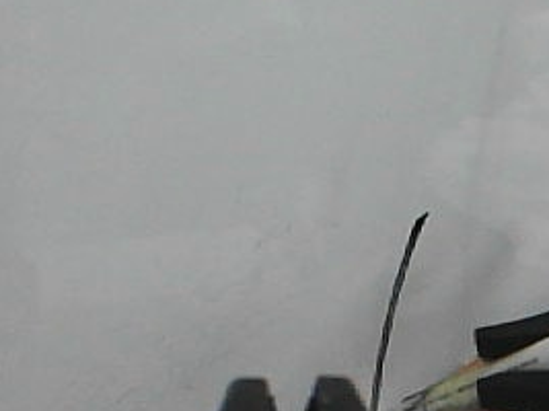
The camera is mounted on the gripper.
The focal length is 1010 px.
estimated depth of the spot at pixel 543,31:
44.5 cm.
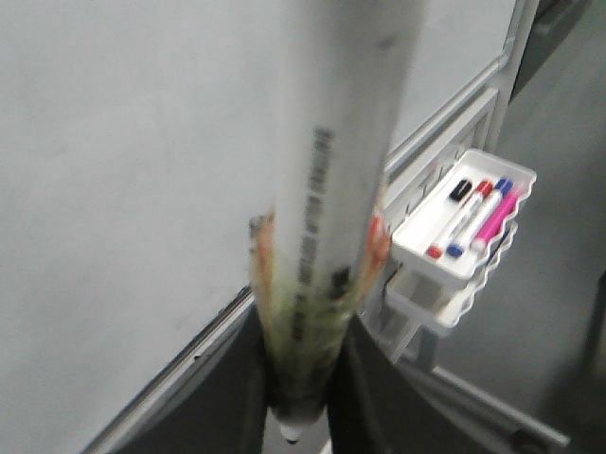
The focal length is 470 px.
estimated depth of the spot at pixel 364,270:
8.1 cm.
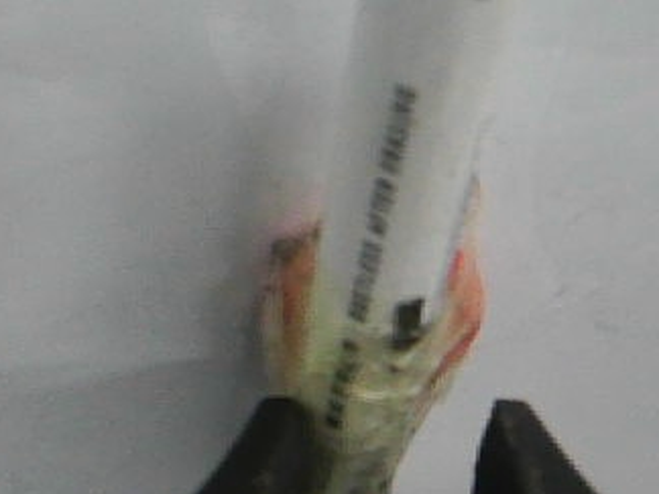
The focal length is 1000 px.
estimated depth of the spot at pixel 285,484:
12.2 cm.
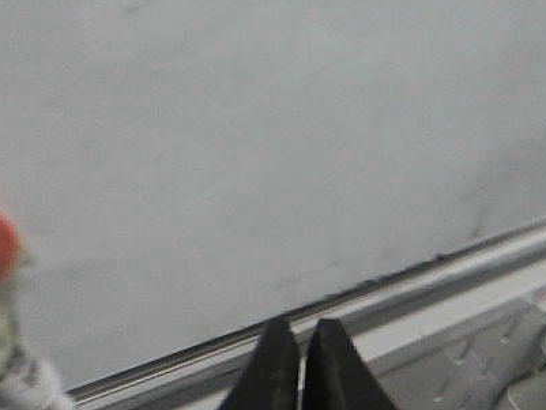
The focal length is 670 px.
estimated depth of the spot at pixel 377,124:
20.3 cm.
